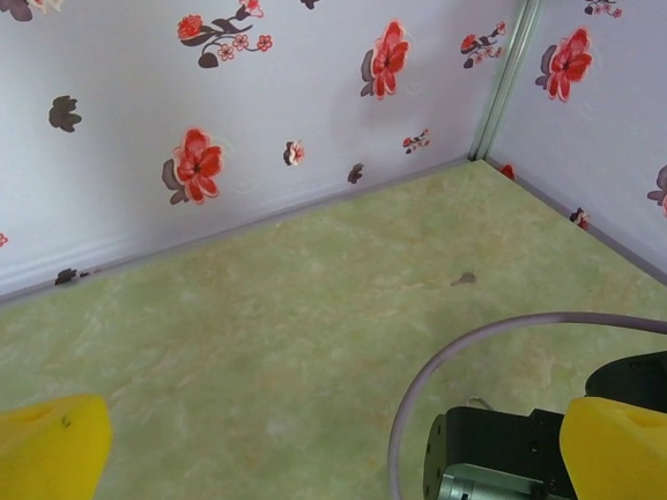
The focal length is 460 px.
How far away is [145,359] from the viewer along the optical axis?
1.746 feet

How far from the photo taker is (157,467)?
0.445m

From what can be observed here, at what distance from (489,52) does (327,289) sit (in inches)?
21.13

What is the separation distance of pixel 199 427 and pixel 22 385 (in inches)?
8.06

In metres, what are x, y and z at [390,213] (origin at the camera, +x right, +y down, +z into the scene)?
(0.097, -0.062, 0.780)

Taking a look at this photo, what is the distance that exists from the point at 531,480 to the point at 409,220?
55.5cm

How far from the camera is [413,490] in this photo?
0.451 metres

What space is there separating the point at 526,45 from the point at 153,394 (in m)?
0.824

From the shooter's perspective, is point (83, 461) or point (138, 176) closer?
point (83, 461)

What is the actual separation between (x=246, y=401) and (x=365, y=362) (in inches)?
5.84

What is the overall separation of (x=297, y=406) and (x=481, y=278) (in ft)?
1.120

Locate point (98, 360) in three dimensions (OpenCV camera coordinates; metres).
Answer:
(-0.274, 0.129, 0.525)

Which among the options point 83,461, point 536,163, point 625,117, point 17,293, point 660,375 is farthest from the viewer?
point 536,163

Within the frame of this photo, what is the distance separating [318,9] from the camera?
59.4cm

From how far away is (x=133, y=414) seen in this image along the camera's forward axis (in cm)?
48.2

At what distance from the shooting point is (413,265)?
690 millimetres

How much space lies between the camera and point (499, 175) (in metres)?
0.900

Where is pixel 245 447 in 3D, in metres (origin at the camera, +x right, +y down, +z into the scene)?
(-0.091, 0.204, 0.468)

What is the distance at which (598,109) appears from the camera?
75.2 cm

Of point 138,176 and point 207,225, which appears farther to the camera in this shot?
point 207,225

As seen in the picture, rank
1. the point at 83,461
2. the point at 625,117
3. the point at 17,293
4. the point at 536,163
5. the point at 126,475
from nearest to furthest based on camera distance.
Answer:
the point at 83,461 < the point at 126,475 < the point at 17,293 < the point at 625,117 < the point at 536,163

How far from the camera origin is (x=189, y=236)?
702 mm
